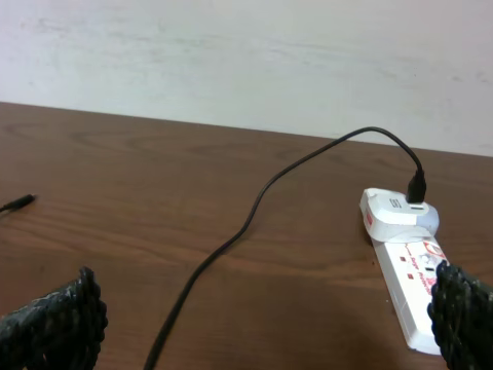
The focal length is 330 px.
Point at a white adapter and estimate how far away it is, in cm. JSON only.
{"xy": [401, 222], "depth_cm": 32.4}
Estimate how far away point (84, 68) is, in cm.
57.9
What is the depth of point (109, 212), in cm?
38.2
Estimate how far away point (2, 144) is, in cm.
50.4
